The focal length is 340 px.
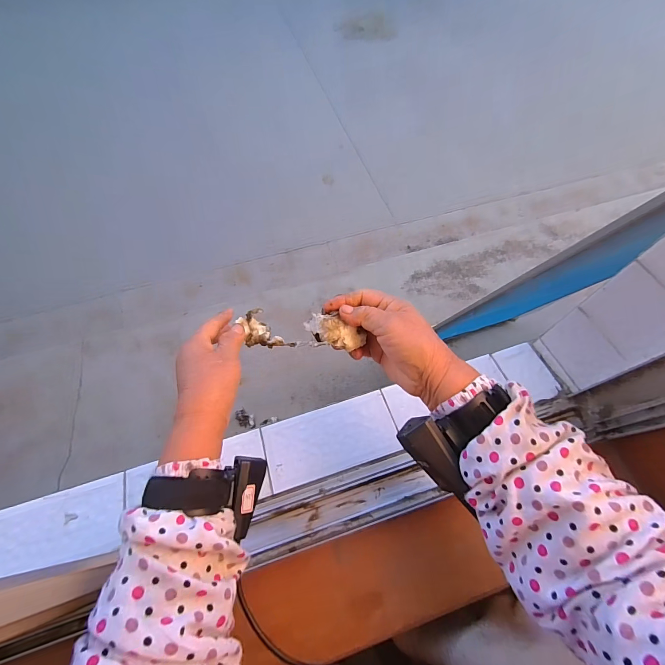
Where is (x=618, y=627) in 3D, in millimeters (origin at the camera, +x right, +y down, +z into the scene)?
(173, 178, 204)

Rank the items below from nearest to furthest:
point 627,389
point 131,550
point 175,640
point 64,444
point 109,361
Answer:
1. point 175,640
2. point 131,550
3. point 627,389
4. point 64,444
5. point 109,361

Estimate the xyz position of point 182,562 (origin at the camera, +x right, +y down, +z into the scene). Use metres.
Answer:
(-0.110, 0.169, 0.248)

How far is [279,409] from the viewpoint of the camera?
4.385ft

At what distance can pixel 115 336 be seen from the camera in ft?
5.10

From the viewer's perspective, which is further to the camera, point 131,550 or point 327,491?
point 327,491

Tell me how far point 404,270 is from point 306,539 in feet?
4.91

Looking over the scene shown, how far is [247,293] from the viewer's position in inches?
65.81

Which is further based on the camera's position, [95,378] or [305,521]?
[95,378]

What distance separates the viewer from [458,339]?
1.60 meters

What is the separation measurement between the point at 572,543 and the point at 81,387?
1.68 m

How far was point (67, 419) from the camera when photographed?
1.36 m

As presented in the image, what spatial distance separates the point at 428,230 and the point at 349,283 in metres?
0.77

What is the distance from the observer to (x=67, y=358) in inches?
57.84

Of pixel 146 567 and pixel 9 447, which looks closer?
pixel 146 567

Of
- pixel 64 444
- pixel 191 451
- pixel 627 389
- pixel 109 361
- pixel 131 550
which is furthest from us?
pixel 109 361

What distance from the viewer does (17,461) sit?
130.4 centimetres

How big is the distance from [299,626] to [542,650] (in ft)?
0.83

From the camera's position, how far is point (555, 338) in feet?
1.75

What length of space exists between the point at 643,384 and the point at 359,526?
1.290 feet

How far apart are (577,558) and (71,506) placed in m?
0.58

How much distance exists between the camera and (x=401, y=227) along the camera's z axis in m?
2.04

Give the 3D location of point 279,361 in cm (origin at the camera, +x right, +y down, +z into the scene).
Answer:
(-22.3, 12.3, 143.4)
